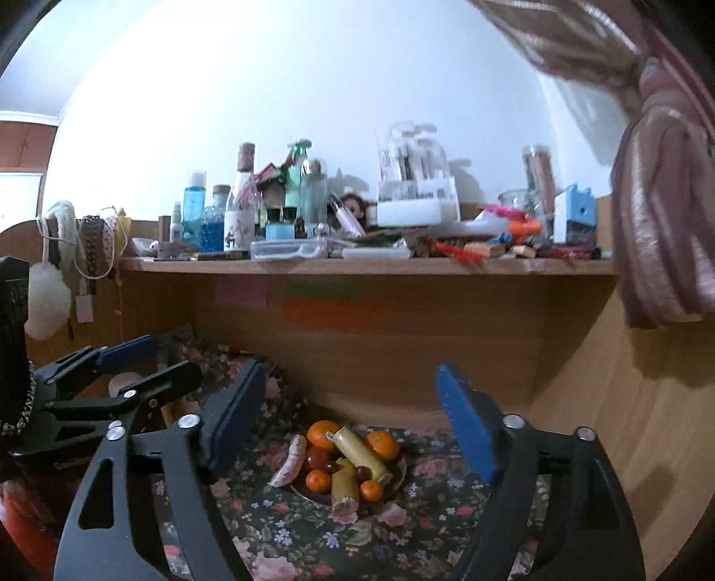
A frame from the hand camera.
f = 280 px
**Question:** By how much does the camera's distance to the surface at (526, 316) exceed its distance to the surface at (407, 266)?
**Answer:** 0.166 metres

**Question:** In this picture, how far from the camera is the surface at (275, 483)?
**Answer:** 0.321 metres

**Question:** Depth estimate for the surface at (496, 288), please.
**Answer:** 0.440 metres

